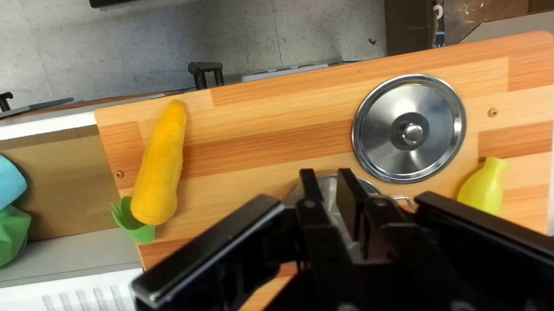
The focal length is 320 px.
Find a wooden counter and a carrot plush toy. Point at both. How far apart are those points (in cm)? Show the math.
Wooden counter: at (268, 147), depth ≈ 28.9 cm
Carrot plush toy: at (160, 163), depth ≈ 25.9 cm
Gap across the image ≈ 8.9 cm
Depth gap = 28.9 − 25.9 = 3.0 cm
Straight-line distance = √(gap across the image² + depth gap²) = √(8.9² + 3.0²) = 9.4 cm
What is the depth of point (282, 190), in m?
0.30
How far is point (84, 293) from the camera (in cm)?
32.7
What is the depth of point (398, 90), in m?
0.27
